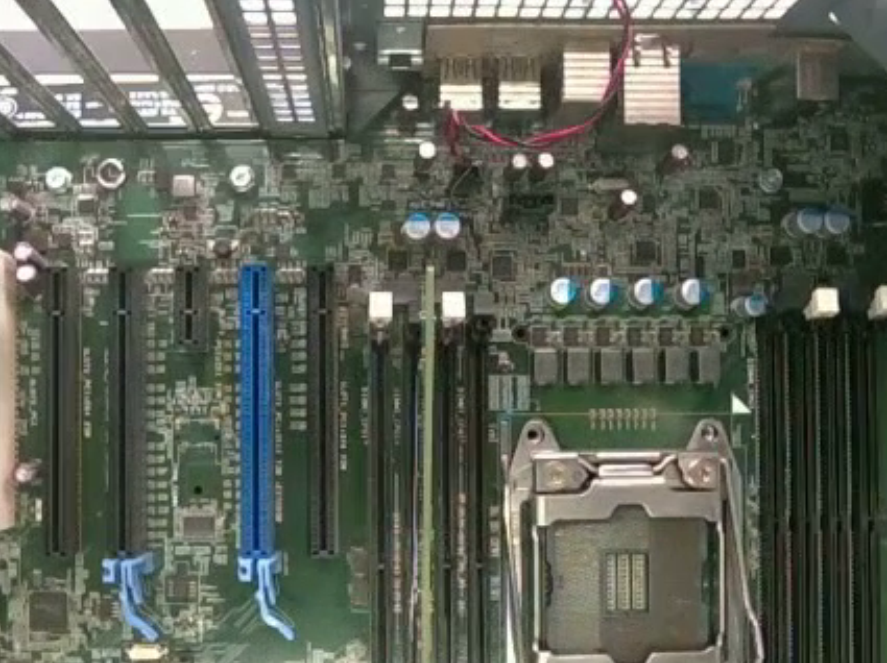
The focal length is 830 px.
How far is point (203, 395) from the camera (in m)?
0.262
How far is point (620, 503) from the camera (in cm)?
25.6
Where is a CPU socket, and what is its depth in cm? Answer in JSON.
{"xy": [627, 599], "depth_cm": 26.0}
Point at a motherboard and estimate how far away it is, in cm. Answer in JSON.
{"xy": [334, 422], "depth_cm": 26.1}
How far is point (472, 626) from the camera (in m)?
0.260
